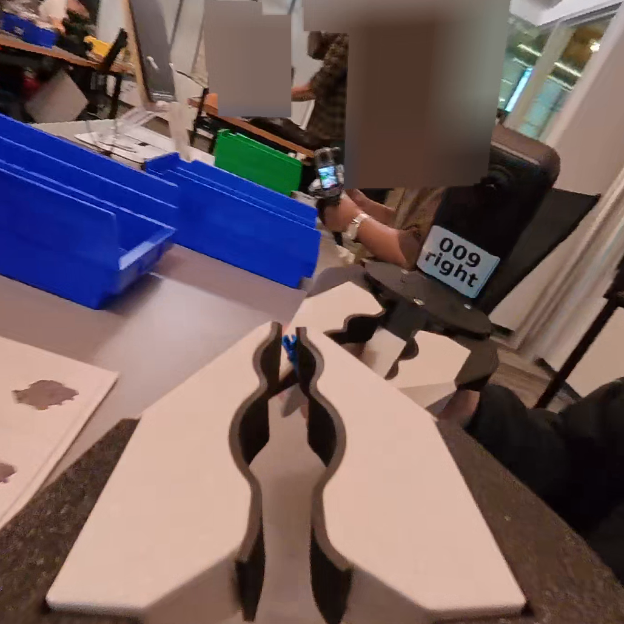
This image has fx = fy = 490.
- 3D distance between the surface at (526, 598) and the surface at (614, 352): 139.7 inches
- the surface at (614, 352) distance from viewpoint: 121.8 inches
- depth diff the surface at (568, 184) - the surface at (449, 604): 149.5 inches
- distant one of the surface at (389, 439), the surface at (589, 284): the surface at (589, 284)
- distance from camera to the surface at (526, 598): 2.4 inches
- the surface at (384, 401) range from camera: 4.0 inches
